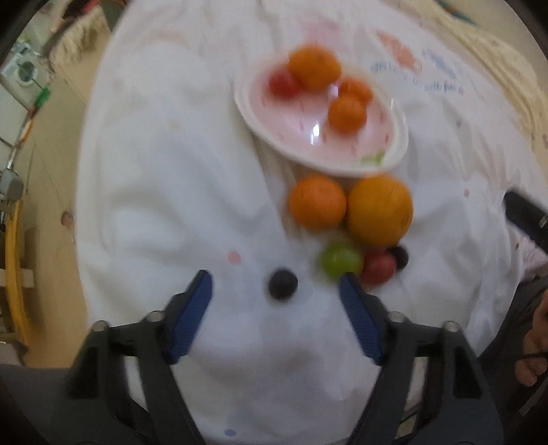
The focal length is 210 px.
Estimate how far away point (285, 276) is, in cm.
15.0
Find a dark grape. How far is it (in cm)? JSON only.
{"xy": [283, 283], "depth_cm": 14.7}
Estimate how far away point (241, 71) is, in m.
0.197
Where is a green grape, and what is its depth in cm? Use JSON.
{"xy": [341, 261], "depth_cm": 15.1}
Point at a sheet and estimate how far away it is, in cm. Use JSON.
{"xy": [154, 205], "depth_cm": 14.3}
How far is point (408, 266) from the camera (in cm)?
16.6
